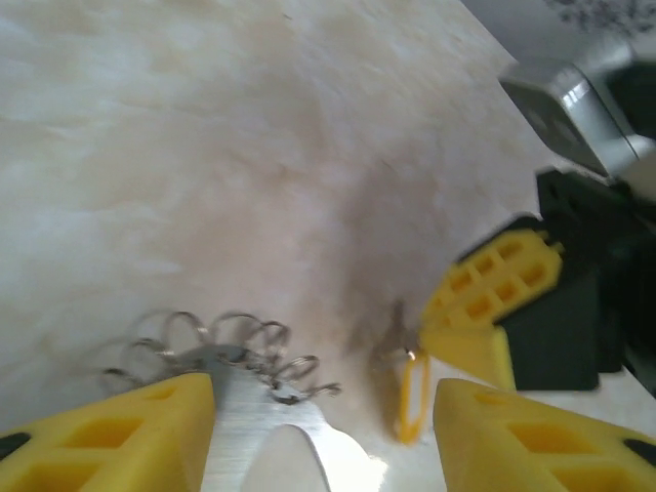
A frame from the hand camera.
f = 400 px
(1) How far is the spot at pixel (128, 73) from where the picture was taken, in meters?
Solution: Maybe 0.202 m.
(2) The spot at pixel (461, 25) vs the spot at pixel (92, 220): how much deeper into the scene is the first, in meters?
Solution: It's 0.268 m farther away.
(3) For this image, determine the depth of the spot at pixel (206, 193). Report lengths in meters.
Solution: I'd estimate 0.195 m.
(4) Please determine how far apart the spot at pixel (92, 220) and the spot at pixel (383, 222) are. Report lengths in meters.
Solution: Just about 0.154 m.
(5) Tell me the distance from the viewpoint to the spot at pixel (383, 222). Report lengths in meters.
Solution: I'd say 0.245 m.
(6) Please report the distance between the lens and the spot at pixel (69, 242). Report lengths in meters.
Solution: That's 0.156 m.
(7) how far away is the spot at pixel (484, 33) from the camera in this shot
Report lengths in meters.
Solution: The spot at pixel (484, 33) sits about 0.452 m away.
